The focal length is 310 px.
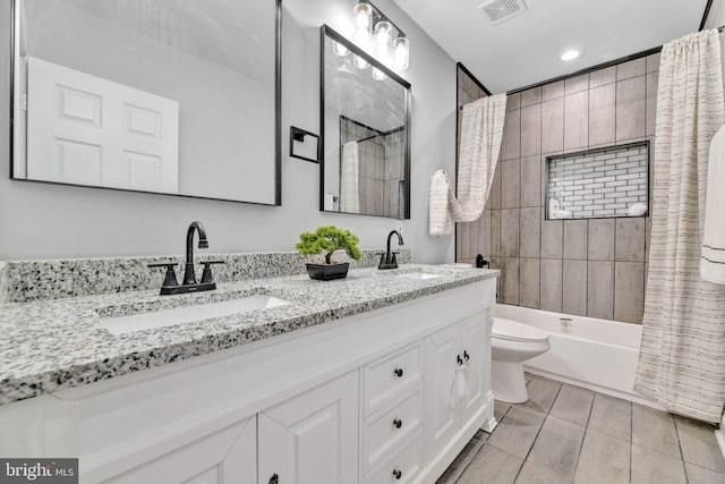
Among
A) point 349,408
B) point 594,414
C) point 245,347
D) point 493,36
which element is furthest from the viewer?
point 493,36

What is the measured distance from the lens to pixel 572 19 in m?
2.02

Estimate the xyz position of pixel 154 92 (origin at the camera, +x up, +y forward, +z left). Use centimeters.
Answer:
(49, 101, 68)

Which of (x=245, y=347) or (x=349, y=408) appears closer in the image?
(x=245, y=347)

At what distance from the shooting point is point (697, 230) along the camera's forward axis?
5.89ft

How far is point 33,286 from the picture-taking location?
0.78 meters

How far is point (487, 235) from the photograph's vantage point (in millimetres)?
3107

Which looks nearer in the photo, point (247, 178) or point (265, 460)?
point (265, 460)

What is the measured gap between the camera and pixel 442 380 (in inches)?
49.7

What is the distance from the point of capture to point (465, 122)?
2588 millimetres

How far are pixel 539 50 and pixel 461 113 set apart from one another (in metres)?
0.69

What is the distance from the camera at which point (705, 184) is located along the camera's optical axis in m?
1.72

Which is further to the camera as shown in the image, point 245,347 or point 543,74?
point 543,74

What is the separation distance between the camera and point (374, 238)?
186cm

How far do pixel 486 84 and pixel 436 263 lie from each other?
187 cm

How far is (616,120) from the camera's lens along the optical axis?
8.20 feet

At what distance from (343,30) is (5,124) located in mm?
1444

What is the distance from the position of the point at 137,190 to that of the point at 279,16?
0.94 meters

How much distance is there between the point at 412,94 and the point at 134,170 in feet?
5.81

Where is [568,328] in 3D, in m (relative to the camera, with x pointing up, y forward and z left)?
(-0.74, 2.65, -1.77)

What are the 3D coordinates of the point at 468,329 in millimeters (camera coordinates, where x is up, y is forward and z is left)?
(-417, 1466, -506)

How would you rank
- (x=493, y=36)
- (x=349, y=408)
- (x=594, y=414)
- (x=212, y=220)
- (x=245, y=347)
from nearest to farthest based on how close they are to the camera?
(x=245, y=347)
(x=349, y=408)
(x=212, y=220)
(x=594, y=414)
(x=493, y=36)

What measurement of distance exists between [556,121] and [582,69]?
428mm
